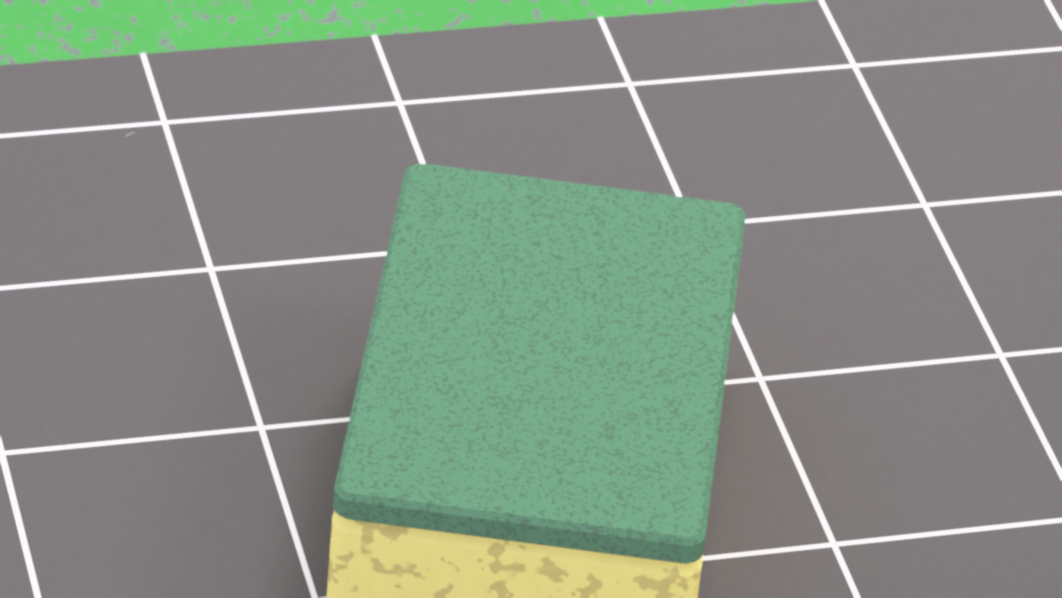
Report the depth value at the sponge at pixel <537, 393>. Report lengths in m. Leave out the unit. -> 0.855
Give me the depth of the point at <524, 514>. Report lengths in m. Leave out the unit. -> 0.829
Please give distance of the sponge at pixel <537, 393> from the point at <535, 265>. Report lengths in m. Leave out the unit. -> 0.037
